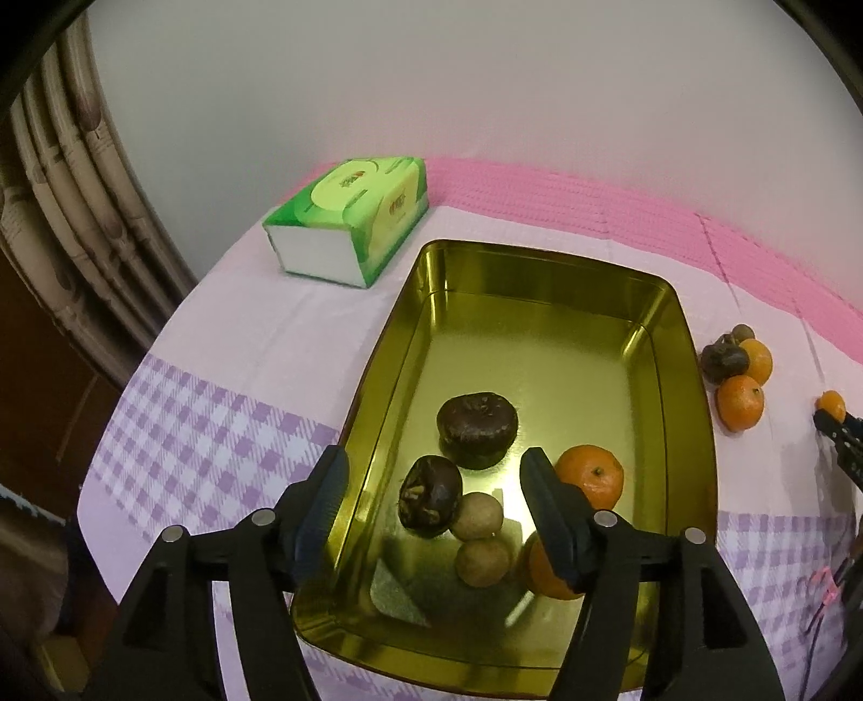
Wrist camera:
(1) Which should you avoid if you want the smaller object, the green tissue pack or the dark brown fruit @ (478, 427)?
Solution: the green tissue pack
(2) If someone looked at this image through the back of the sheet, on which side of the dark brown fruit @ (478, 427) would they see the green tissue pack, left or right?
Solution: right
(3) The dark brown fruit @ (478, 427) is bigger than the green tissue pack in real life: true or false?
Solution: false
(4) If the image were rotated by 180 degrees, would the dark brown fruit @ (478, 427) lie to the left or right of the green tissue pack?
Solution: left
